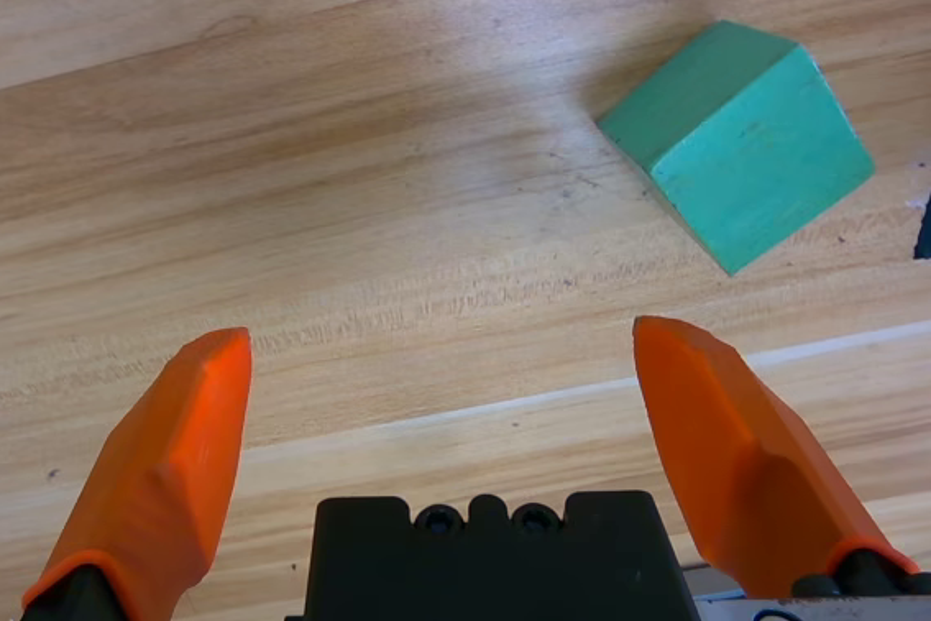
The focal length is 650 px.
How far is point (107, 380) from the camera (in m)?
0.224
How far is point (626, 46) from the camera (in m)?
0.173
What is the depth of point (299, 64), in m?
0.173
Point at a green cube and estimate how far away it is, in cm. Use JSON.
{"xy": [738, 142], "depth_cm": 14.6}
